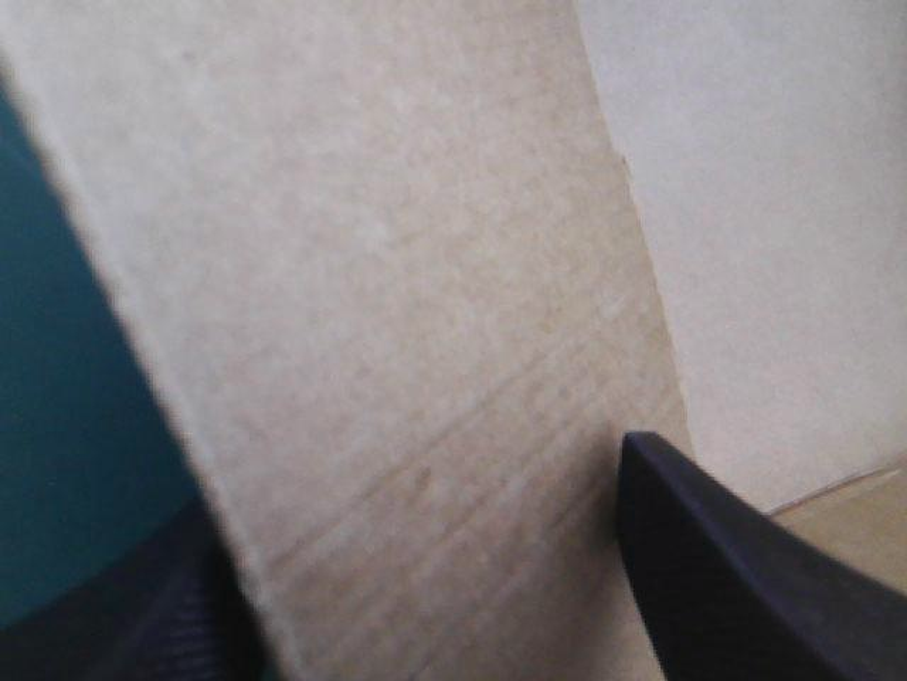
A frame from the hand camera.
In the gripper's frame, the faintly ribbed brown board box at <398, 284> sits relative to its pointing line, up or down, at 4 cm up.
Relative to the camera, the faintly ribbed brown board box at <398, 284> sits at a depth of 9 cm.
